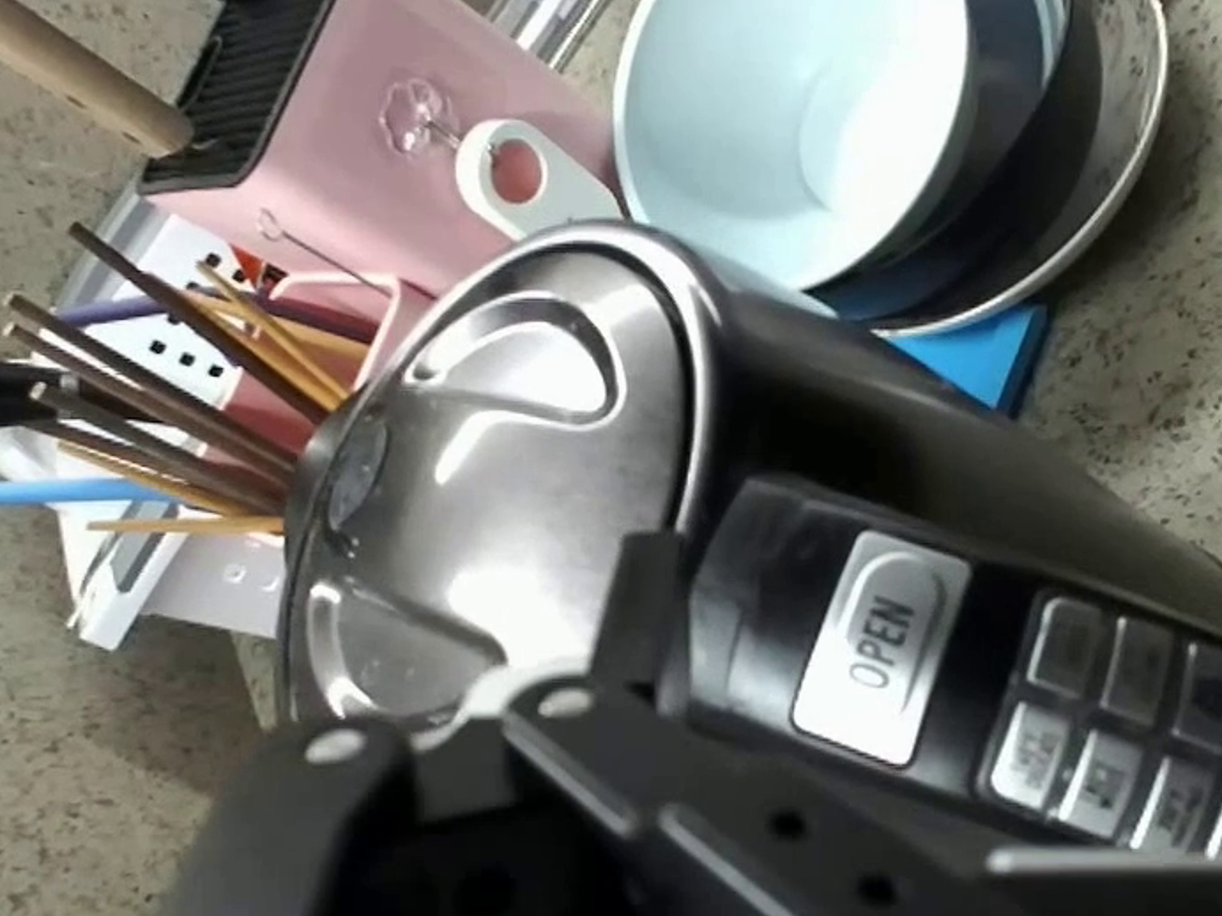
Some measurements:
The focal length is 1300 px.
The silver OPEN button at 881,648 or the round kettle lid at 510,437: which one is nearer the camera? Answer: The silver OPEN button is closest.
